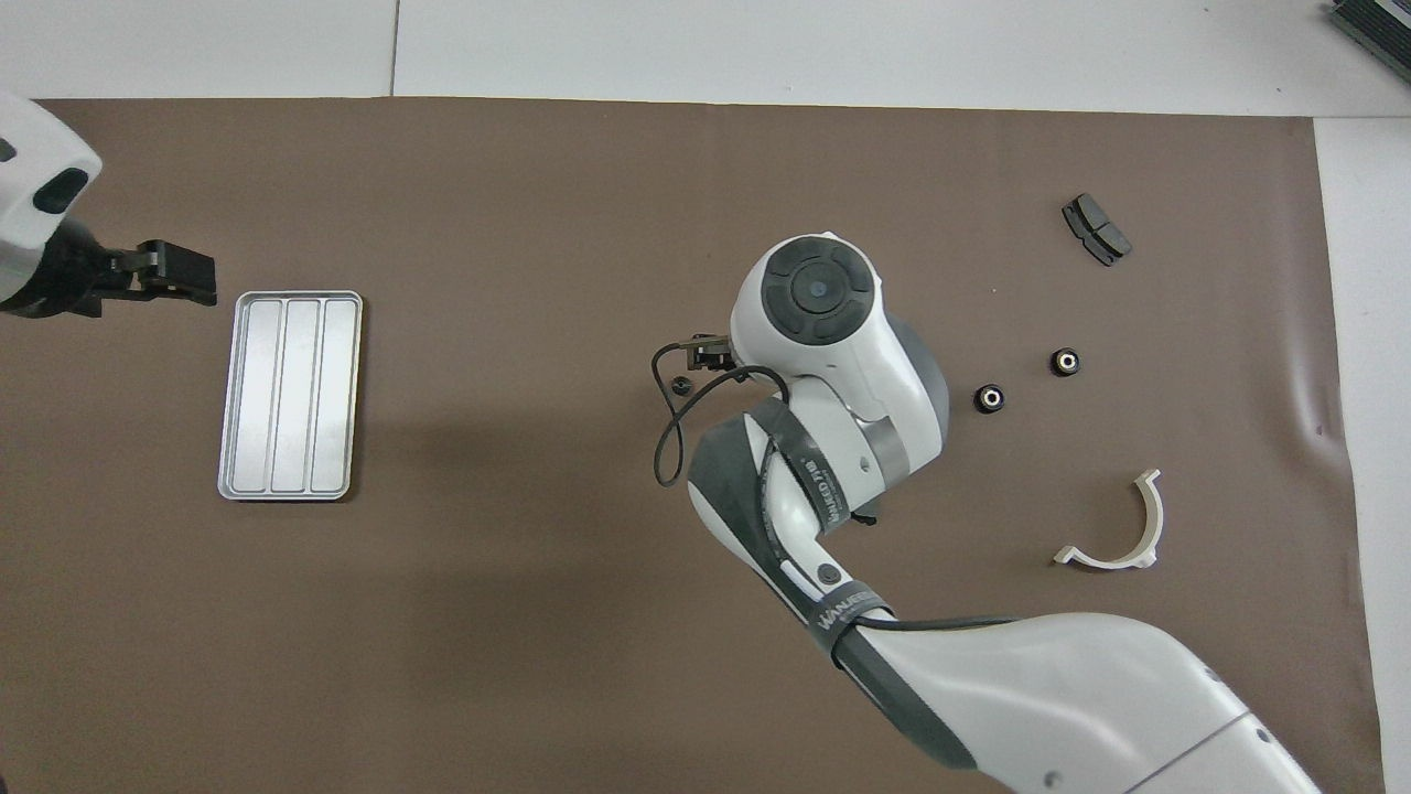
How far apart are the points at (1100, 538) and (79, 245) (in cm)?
96.8
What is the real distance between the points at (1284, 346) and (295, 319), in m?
1.165
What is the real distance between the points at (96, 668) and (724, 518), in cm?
78.7
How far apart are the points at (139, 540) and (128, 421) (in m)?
0.137
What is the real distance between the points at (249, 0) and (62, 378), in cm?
51.6
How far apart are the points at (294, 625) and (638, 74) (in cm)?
75.5
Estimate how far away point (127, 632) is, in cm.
83.2
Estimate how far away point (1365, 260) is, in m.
0.905
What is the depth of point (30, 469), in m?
0.856
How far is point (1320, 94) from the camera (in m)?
0.939
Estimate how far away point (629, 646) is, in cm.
84.7
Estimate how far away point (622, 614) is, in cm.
84.9
